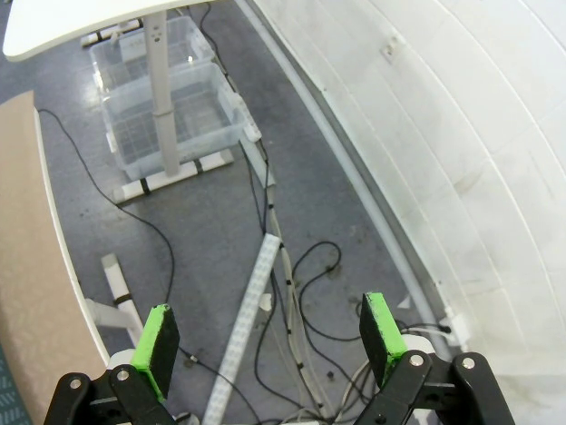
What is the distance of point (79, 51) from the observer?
1412 mm

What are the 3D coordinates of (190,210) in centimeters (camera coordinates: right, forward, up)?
(-35.6, 124.7, 1.0)

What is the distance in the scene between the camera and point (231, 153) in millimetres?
1362

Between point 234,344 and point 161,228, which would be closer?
point 234,344

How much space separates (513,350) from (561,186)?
0.65 meters

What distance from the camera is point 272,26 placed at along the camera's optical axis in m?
1.61

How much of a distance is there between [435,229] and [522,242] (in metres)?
0.37

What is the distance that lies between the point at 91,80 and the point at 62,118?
0.25 metres

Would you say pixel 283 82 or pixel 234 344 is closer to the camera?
pixel 234 344

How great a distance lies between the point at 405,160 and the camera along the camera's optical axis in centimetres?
117.1

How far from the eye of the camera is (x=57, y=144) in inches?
48.01

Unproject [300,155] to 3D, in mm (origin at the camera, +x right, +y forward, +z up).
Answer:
(77, 1428, 248)

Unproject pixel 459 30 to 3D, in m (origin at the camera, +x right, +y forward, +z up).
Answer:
(0.496, 0.742, 0.520)

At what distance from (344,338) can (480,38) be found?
111.9 centimetres

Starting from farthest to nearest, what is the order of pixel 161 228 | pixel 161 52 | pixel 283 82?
1. pixel 283 82
2. pixel 161 228
3. pixel 161 52

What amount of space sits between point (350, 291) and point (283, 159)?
0.61m

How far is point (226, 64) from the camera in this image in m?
1.53

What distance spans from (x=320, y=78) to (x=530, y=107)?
986 millimetres

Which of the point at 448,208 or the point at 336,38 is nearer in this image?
the point at 448,208

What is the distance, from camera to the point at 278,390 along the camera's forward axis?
1.08m

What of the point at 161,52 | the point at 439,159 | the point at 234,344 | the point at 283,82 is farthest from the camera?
the point at 283,82

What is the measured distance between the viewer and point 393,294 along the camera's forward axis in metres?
1.29

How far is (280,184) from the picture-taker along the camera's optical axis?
1.36 metres
